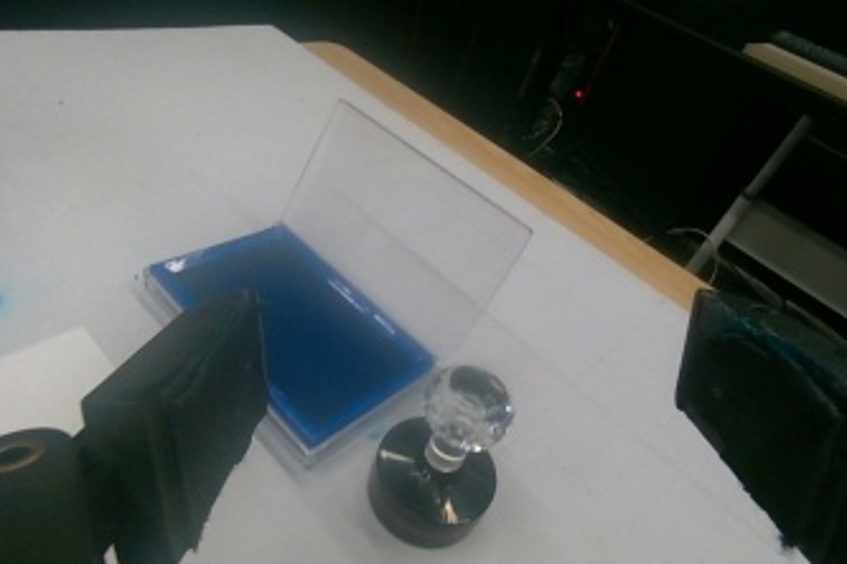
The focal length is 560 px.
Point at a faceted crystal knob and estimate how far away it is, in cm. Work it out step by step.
Location: (469, 402)
Edges: (428, 419), (512, 419)
Span in the image = 512 - 428 = 84 px
Actual span ~ 3.1 cm
Depth = focal length * actual span / span in the image = 560 * 3.1 / 84 = 20.7 cm
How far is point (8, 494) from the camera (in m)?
0.05
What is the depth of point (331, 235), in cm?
32.1
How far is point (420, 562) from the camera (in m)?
0.22
